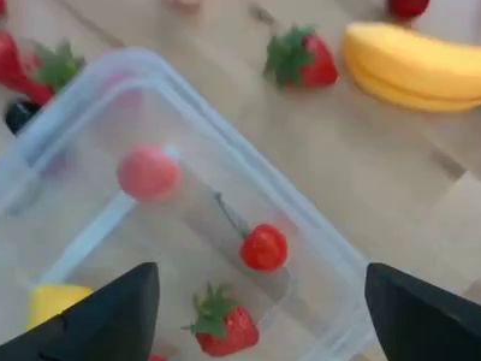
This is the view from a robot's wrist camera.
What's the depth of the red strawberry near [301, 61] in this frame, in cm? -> 20.8
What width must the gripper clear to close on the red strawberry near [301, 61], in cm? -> 3.5
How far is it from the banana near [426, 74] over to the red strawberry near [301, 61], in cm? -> 6.5
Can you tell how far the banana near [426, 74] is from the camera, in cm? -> 20.3
